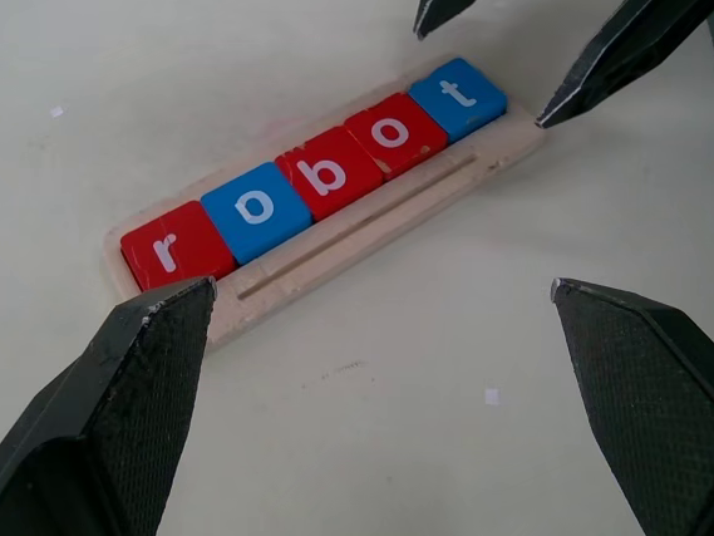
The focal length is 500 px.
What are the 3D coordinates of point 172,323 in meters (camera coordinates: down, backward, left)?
(0.009, -0.079, 0.030)

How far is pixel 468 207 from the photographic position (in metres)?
0.18

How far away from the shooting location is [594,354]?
0.09m

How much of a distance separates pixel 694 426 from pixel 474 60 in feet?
0.62

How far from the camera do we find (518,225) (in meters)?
0.18

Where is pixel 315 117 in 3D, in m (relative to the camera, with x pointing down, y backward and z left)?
(-0.061, -0.198, 0.017)

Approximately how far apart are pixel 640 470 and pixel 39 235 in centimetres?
18.5

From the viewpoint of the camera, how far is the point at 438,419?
0.15m

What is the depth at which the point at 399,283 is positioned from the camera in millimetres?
170

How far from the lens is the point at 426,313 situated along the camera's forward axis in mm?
166

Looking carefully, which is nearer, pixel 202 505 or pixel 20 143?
pixel 202 505

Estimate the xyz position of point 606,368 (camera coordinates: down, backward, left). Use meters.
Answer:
(0.017, -0.086, -0.043)

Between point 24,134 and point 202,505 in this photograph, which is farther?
point 24,134

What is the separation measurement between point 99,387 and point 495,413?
0.395 ft

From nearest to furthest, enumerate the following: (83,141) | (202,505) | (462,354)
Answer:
(202,505) < (462,354) < (83,141)

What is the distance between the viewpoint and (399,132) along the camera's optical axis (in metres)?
0.19

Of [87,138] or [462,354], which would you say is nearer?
[462,354]

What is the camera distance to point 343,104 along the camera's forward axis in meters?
0.20

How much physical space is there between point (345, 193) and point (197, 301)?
0.10m

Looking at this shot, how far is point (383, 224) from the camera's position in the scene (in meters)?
0.18

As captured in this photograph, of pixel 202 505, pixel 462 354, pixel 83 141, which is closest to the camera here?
pixel 202 505

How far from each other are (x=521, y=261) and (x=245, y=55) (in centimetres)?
14.3

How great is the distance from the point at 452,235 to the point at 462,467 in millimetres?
78
